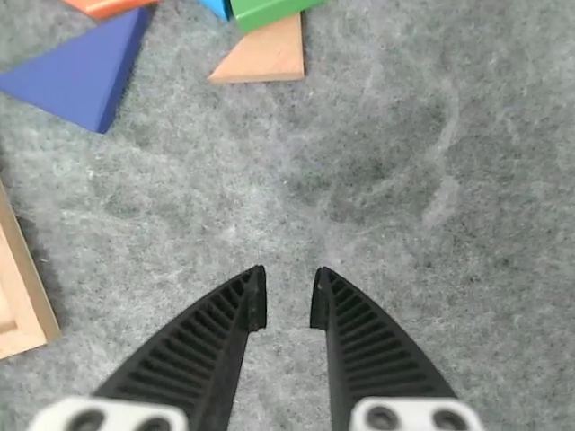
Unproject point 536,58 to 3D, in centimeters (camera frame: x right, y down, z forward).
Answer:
(8.7, -5.7, 14.7)

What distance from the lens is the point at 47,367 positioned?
17.4 cm

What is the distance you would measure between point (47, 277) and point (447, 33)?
0.186 metres

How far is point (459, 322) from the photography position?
159 mm

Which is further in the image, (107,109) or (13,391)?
(13,391)

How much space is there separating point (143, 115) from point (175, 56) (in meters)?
0.026

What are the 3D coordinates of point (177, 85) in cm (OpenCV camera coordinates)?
(-4.6, -5.1, 15.8)

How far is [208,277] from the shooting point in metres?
0.165

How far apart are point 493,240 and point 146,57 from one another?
0.496 feet

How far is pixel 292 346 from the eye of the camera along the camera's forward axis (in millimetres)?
165

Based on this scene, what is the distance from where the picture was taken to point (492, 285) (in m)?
0.157

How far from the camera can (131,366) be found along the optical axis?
85 mm

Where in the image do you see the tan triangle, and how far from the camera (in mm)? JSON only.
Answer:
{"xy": [265, 54], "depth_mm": 145}

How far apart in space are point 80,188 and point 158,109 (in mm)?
46

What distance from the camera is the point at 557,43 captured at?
0.481 ft

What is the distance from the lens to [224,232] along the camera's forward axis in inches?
6.42
